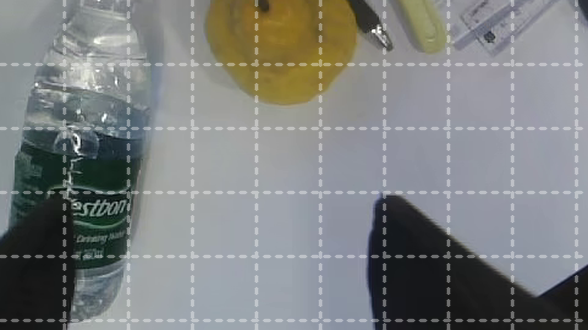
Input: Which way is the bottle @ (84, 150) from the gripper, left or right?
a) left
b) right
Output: a) left
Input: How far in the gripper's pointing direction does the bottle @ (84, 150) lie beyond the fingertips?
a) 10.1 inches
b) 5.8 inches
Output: b) 5.8 inches
